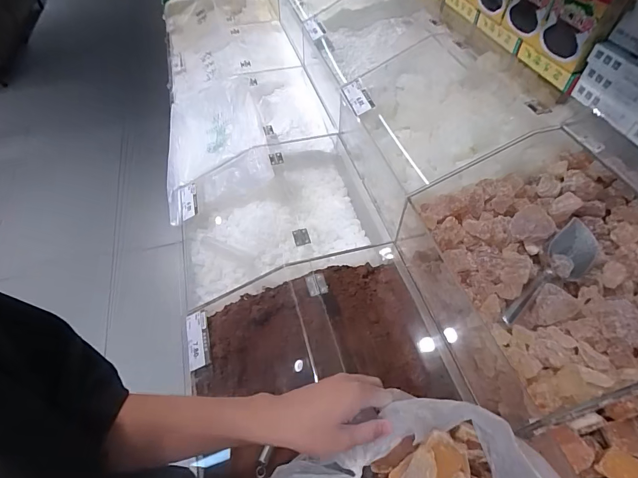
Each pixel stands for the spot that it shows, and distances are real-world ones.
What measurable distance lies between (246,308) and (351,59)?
0.685m

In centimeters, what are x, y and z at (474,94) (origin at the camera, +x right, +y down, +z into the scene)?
(33.1, -30.7, 76.7)

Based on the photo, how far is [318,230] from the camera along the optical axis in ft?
2.664

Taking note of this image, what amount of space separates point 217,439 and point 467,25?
90.8 cm

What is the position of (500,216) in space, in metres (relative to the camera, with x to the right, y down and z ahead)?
(0.279, -0.035, 0.557)

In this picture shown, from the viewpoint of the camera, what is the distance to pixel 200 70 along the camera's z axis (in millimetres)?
1140

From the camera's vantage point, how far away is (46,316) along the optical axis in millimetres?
331

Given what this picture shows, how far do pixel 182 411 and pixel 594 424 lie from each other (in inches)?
17.85

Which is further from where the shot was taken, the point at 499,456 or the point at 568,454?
the point at 568,454

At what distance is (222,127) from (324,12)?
1.416ft

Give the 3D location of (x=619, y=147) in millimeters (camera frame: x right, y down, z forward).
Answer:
(447, -137, 537)

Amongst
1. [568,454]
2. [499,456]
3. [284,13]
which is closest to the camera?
[499,456]

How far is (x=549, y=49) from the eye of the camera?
0.604 m

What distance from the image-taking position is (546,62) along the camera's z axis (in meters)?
0.612

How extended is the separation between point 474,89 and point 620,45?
0.272 m

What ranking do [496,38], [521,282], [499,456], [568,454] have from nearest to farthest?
[499,456]
[568,454]
[521,282]
[496,38]

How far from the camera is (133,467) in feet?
1.145

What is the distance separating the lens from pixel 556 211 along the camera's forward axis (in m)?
0.549

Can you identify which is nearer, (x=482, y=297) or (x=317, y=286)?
(x=482, y=297)

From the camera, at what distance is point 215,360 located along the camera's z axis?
0.614 m

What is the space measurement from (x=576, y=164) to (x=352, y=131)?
1.426 feet

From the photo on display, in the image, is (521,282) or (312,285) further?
(312,285)

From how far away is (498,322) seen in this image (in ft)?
1.568
